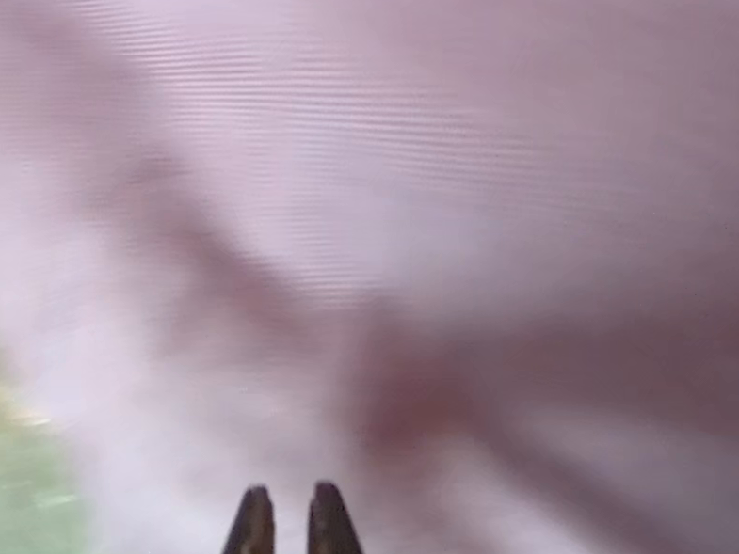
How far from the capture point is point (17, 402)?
211 mm

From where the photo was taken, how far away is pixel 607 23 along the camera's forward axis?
10.9 centimetres

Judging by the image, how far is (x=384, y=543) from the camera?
0.510 ft

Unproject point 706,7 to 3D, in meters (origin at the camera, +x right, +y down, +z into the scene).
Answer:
(0.053, -0.041, 0.104)

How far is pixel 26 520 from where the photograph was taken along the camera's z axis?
21.9 centimetres

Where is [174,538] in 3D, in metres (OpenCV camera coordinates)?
(-0.057, 0.068, 0.186)

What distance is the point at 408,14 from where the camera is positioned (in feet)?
0.387

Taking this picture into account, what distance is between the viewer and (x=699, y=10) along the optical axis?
0.105 m

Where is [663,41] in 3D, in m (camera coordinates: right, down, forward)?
(0.047, -0.037, 0.108)

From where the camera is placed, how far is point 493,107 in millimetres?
119

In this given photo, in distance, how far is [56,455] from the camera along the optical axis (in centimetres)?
20.6

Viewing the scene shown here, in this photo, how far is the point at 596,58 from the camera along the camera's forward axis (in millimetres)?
112
